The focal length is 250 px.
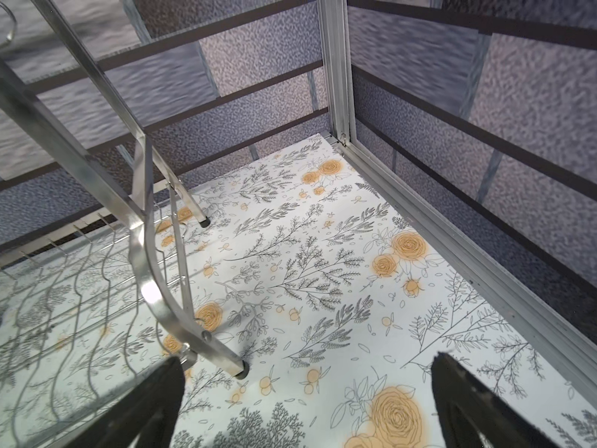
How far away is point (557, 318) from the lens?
24.0 cm

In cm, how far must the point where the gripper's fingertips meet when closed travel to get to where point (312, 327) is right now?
18.2

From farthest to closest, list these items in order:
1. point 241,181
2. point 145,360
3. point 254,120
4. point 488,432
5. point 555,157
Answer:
point 254,120 > point 241,181 > point 145,360 > point 555,157 > point 488,432

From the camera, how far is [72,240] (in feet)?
1.50

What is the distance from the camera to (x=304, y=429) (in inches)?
8.42

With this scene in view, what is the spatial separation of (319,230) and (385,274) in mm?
107

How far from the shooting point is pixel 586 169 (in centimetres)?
21.0

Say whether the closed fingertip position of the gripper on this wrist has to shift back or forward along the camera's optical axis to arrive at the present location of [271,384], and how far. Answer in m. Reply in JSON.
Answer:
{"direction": "forward", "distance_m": 0.147}

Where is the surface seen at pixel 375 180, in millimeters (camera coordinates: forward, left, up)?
(439, -136, 72)

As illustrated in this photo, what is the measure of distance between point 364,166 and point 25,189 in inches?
22.40

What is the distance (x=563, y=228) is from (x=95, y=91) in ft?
2.03

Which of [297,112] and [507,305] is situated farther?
[297,112]

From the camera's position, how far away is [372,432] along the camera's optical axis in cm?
20.3

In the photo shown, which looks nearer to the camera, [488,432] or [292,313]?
[488,432]

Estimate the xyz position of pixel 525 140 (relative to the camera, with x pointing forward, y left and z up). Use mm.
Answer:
(248, -231, 79)

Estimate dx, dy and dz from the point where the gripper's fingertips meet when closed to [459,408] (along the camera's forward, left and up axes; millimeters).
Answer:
(-17, -48, -4)

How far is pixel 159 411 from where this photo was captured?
8.1 cm

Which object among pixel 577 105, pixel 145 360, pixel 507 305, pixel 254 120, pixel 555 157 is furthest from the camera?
pixel 254 120

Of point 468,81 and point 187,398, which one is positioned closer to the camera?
point 187,398

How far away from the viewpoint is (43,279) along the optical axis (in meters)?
0.40

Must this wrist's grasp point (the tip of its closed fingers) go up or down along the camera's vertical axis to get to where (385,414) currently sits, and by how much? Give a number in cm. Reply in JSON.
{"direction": "down", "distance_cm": 9.9}

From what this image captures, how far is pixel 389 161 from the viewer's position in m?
0.47

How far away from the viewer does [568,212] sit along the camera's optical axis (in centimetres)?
23.1

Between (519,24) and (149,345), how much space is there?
0.48 metres

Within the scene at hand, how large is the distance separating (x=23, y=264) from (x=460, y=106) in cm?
70.9

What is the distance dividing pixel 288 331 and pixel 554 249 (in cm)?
28.9

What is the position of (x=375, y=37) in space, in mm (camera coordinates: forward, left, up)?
(398, -124, 277)
